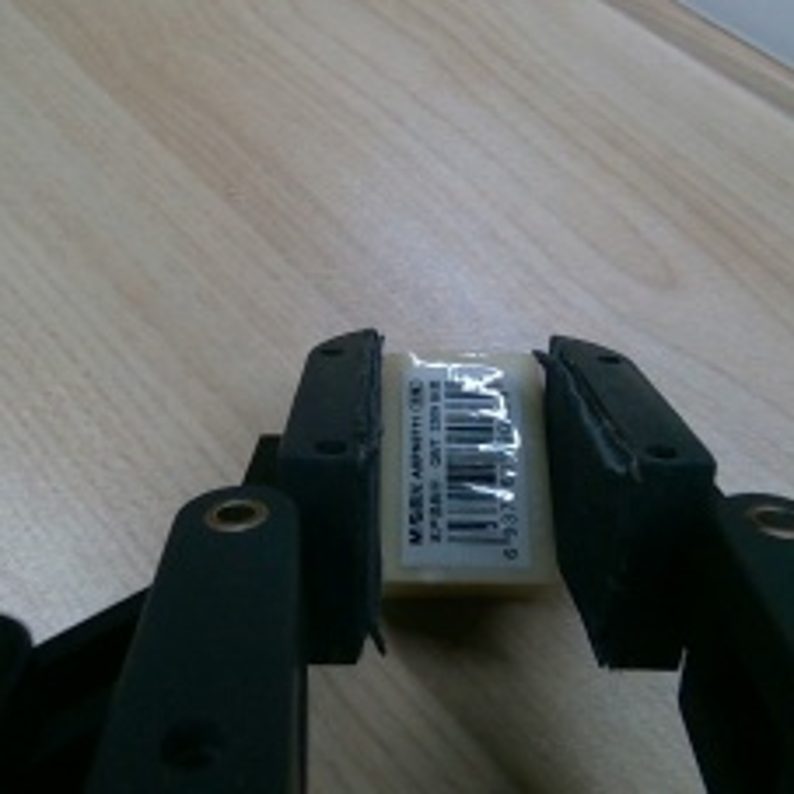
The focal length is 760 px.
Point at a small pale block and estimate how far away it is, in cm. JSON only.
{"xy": [466, 480], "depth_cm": 9.1}
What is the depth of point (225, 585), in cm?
6.1
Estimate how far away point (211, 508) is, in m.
0.071
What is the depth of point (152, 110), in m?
0.145
